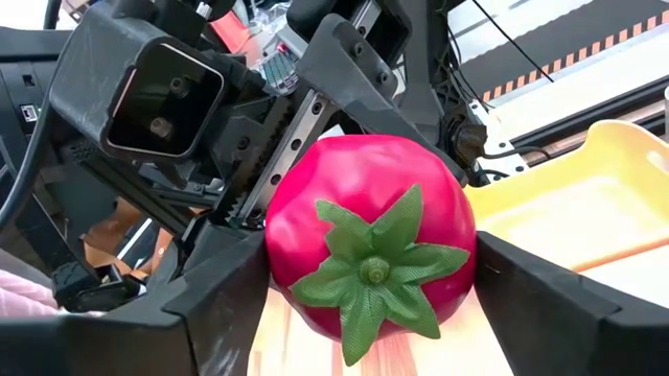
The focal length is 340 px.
What's the camera's distance to the green calyx near 368,271? A rough figure will do. Say it as you would aloud.
=> Three inches.
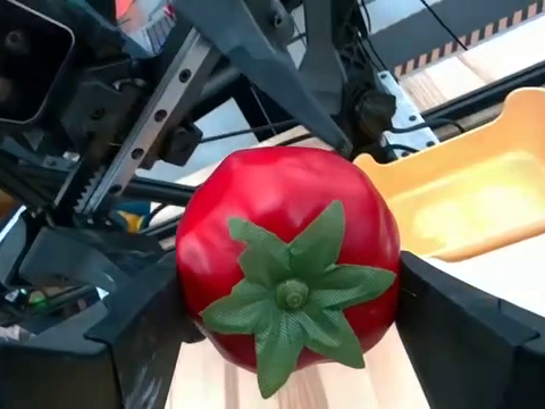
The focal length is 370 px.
What's the camera's distance to the spot at pixel 483,173? A rough figure will do. Say it as you would aloud.
=> Seventeen inches.
